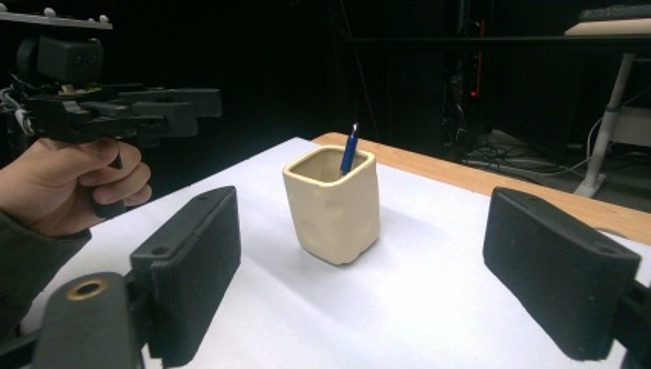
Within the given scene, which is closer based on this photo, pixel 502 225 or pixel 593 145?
pixel 502 225

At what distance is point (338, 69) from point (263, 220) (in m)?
1.145

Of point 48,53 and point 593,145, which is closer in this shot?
point 48,53

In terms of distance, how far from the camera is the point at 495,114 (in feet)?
6.623

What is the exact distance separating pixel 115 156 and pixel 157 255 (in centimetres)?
22.1

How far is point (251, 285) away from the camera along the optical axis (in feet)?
1.199

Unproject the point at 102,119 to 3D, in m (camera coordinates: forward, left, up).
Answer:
(0.222, 0.150, 0.044)

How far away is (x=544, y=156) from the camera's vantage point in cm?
186.2

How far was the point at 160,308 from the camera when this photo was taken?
2.56 inches

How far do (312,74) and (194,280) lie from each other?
146.0 cm

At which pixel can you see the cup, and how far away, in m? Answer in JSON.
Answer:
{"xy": [333, 208], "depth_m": 0.326}

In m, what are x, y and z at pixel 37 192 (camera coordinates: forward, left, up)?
(0.252, 0.219, -0.007)

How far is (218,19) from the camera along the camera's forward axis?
107.6 centimetres

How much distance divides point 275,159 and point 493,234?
1.896 ft

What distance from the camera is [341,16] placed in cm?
139.7

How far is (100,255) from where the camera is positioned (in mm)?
444

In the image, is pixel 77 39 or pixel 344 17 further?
pixel 344 17

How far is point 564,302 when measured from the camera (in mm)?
69
